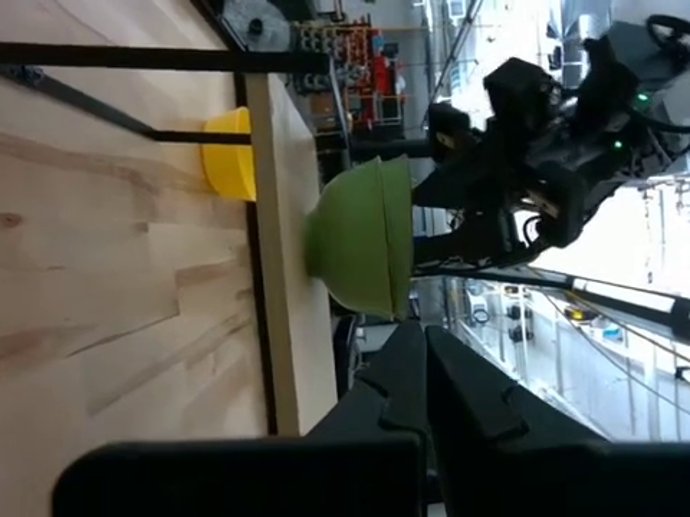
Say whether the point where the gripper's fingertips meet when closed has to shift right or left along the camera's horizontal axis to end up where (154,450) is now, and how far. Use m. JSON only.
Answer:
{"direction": "left", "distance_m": 0.034}

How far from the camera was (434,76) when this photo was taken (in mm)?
3420

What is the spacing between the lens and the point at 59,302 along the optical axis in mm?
292

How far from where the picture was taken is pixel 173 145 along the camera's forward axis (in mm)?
469

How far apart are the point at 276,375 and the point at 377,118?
3.55 metres

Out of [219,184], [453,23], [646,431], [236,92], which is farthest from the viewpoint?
[453,23]

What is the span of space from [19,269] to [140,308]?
0.421 ft

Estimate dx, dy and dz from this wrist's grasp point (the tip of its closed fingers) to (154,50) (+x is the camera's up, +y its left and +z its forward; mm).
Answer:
(122, 113, 130)

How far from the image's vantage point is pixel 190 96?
51.2 centimetres

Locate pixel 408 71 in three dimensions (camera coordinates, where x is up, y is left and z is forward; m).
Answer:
(1.417, -0.489, 3.493)

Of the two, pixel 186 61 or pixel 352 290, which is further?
pixel 352 290

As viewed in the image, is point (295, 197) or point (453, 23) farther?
point (453, 23)

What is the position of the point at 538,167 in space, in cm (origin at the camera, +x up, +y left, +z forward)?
(7.5, -16.0, 37.2)

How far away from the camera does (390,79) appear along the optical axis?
11.637ft

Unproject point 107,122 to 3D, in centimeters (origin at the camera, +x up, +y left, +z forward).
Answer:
(10.0, 17.5, 36.0)

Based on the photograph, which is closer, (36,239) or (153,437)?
(36,239)

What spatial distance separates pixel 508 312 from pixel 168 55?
11.652 feet

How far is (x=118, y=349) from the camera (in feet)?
1.15

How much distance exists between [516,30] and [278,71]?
3.45 m

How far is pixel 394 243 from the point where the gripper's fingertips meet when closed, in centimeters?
19.3

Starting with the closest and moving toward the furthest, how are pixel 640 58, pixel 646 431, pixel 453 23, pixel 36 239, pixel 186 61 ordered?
1. pixel 186 61
2. pixel 36 239
3. pixel 640 58
4. pixel 646 431
5. pixel 453 23

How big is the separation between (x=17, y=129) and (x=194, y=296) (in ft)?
0.82

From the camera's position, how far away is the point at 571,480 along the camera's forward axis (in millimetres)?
38

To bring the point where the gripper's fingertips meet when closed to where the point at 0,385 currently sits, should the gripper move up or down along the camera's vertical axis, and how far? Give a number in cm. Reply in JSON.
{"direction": "down", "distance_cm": 4.3}

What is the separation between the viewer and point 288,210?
277 millimetres

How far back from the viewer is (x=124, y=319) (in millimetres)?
363
